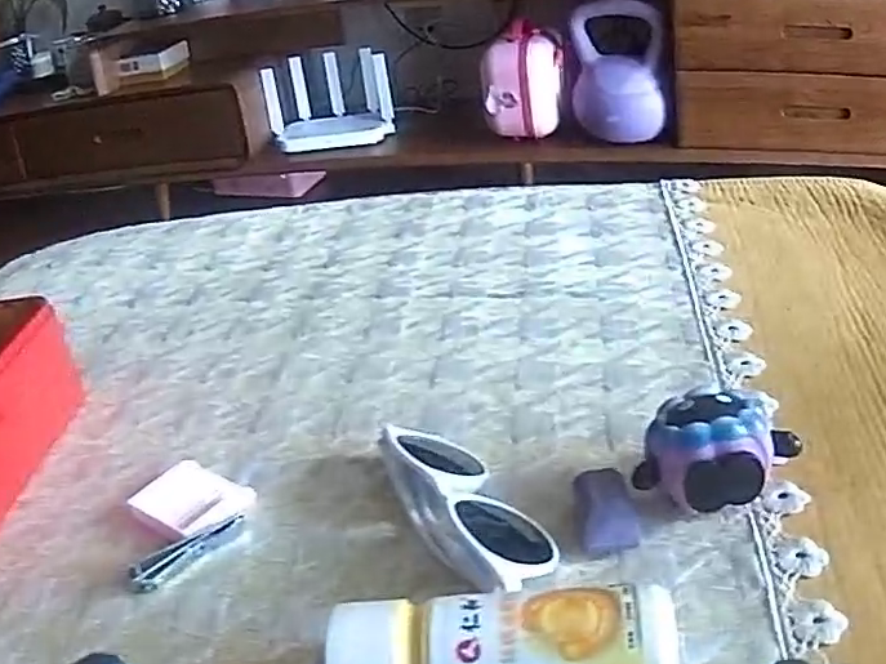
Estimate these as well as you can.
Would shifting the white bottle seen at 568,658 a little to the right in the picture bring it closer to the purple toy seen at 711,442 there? yes
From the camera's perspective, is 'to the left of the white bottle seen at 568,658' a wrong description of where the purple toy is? yes
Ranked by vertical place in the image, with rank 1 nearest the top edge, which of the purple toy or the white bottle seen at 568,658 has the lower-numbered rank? the purple toy
